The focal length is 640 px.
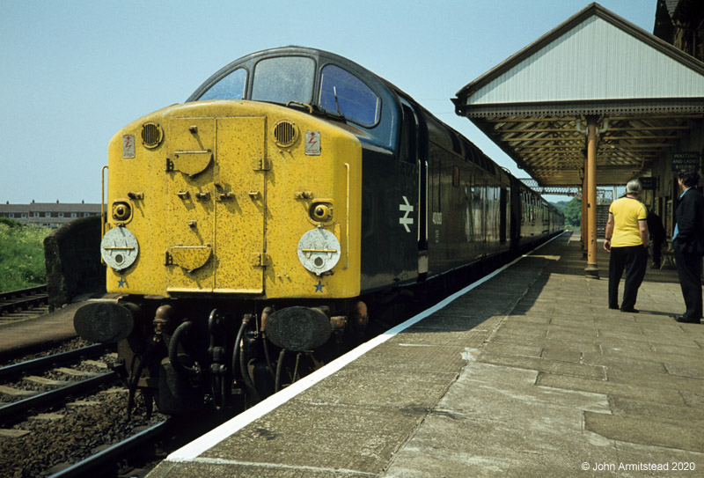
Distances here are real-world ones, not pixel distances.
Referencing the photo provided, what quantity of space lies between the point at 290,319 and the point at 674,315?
580 cm

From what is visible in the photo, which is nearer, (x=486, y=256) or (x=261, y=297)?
(x=261, y=297)

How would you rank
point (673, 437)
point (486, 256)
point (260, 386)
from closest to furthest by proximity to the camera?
1. point (673, 437)
2. point (260, 386)
3. point (486, 256)

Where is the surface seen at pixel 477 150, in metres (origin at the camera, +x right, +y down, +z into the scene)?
(2.36, -1.66, 12.00)

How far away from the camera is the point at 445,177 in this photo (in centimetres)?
834

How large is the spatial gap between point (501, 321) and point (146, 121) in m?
4.18

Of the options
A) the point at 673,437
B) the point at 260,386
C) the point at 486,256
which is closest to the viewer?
the point at 673,437

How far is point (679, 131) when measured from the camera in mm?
18031

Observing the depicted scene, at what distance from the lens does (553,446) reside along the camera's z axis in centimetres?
311

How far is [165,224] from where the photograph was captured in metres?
5.11

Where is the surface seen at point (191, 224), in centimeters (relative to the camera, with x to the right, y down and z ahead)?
(-128, -11, 507)

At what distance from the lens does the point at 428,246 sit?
726cm

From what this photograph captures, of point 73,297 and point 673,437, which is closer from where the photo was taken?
point 673,437

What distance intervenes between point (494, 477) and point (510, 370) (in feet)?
6.94

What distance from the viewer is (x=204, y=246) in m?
5.07

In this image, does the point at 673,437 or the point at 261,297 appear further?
the point at 261,297

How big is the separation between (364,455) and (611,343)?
3915 mm

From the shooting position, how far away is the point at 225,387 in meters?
4.83

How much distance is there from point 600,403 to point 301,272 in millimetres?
2289

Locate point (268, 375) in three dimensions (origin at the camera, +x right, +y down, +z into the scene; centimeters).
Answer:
(-63, 103, 483)

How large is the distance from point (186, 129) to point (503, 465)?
11.7ft

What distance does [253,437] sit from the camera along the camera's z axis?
315 centimetres

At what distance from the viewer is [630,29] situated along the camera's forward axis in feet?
45.8
